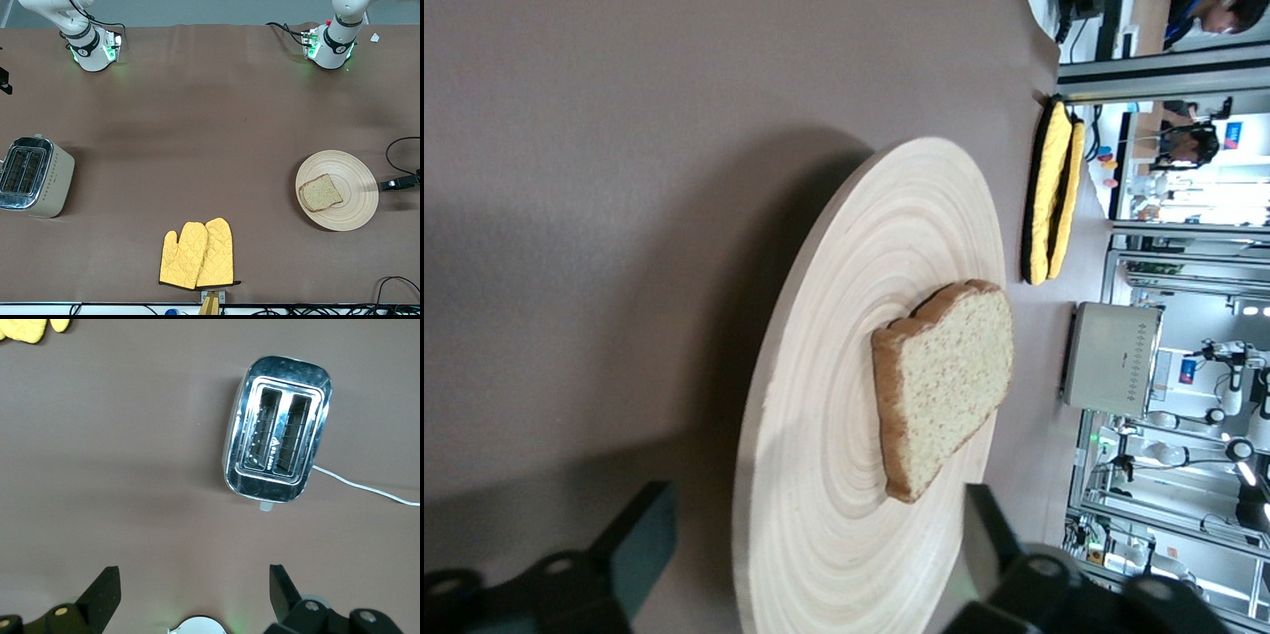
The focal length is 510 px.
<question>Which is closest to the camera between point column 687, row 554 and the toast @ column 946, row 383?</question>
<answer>Point column 687, row 554.</answer>
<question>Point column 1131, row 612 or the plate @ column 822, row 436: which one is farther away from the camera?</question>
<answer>The plate @ column 822, row 436.</answer>
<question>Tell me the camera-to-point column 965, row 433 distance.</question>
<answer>361 mm.</answer>
